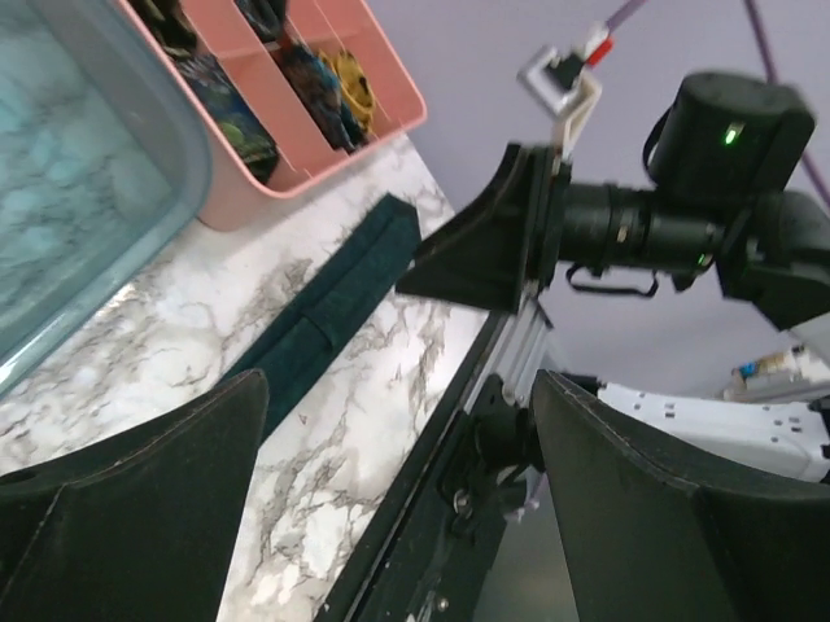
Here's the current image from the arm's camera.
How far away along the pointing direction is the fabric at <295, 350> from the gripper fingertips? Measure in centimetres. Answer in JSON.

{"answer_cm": 16.9}

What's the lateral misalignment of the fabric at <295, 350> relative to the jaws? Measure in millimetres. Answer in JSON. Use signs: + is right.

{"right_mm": -96}

